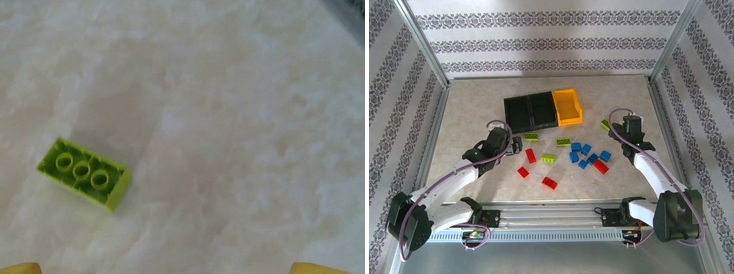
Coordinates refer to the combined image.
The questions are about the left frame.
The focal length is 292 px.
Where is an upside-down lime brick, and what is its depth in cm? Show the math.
Position in the image: (84, 173)
Endpoints: (47, 154), (125, 192)
Span in the image = √((125 − 47)² + (192 − 154)²) = 87 px
True span ≈ 6.7 cm
Depth = focal length × true span ÷ span in the image = 292 × 6.7 ÷ 87 = 22.5 cm
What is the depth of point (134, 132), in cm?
24.8
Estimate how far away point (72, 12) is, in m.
0.310
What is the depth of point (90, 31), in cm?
29.7
